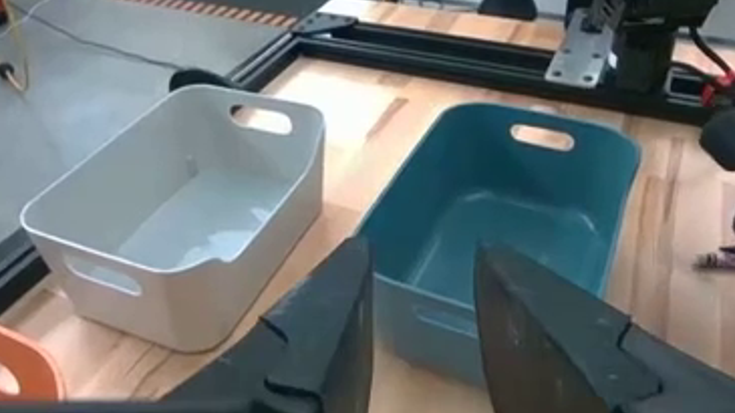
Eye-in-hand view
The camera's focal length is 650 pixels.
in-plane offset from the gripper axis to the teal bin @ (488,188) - 8.6 centimetres right, 15.0 centimetres down
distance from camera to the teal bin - 52.4 centimetres
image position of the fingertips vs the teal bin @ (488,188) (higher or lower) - lower
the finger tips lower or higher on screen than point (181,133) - lower
